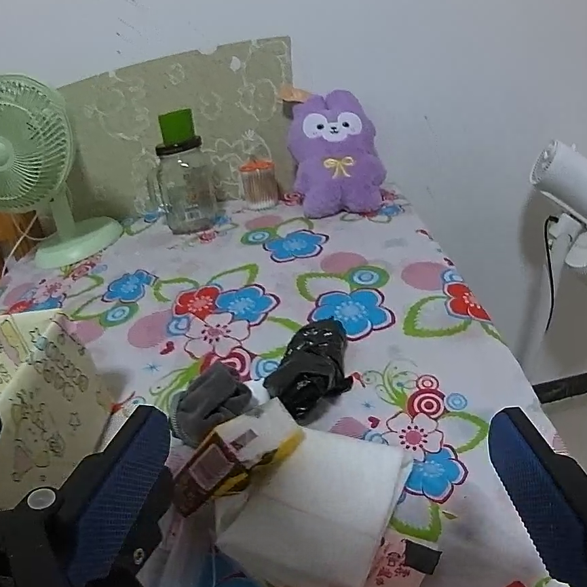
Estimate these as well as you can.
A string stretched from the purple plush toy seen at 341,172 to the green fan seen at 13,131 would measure 48 centimeters.
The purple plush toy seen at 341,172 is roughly 12 centimeters across.
